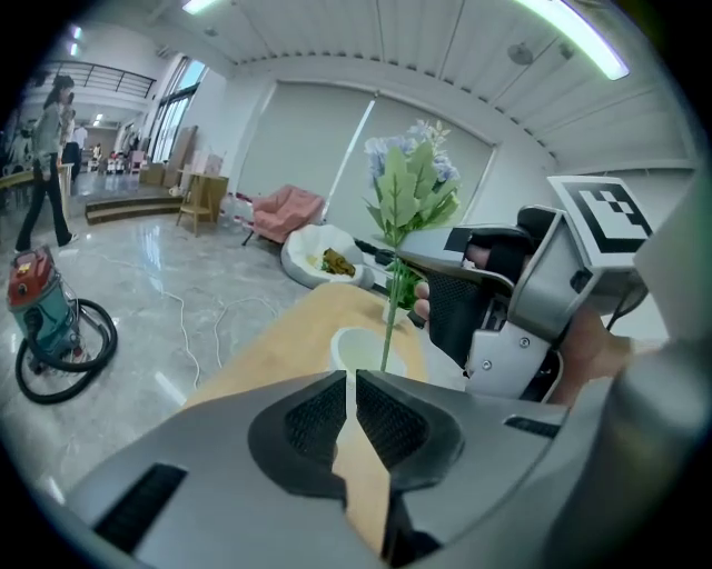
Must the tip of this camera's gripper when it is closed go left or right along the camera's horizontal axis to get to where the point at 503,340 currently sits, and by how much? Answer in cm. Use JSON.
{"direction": "right", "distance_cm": 7.0}

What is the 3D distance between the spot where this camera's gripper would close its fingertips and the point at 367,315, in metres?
0.596

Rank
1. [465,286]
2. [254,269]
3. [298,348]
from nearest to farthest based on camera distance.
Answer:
[465,286] → [298,348] → [254,269]

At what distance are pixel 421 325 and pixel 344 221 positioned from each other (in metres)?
1.681

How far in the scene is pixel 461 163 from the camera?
170.4 cm

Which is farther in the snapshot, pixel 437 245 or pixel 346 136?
pixel 346 136

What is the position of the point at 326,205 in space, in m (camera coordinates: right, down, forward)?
(-0.397, -1.153, 2.214)

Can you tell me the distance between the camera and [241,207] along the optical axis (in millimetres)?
2028

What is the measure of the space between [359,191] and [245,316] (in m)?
2.009

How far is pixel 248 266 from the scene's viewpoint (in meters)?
1.515

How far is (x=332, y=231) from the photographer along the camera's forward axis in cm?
199.2

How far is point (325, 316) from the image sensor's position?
1.908 ft

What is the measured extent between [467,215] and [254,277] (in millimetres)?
2568

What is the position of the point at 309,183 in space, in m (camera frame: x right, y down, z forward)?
(-0.643, -1.478, 2.151)

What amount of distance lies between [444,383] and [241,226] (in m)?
3.040

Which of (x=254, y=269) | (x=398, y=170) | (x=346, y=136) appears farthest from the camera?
(x=346, y=136)

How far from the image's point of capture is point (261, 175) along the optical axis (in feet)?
7.173

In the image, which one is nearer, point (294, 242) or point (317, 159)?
point (294, 242)

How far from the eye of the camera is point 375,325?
658 millimetres

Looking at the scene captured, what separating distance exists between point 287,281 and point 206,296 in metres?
0.739

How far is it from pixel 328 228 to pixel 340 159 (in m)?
1.034

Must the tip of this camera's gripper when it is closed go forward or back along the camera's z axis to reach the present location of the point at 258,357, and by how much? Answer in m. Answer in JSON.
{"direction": "forward", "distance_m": 0.227}

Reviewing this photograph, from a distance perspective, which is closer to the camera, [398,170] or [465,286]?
[465,286]

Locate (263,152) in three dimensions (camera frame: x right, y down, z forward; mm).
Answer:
(-1457, -2140, 2064)

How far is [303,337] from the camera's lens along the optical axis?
17.81 inches

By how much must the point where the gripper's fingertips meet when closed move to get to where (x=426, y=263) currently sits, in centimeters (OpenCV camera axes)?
(4.9, -7.2, 1.6)

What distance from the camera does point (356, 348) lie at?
180mm
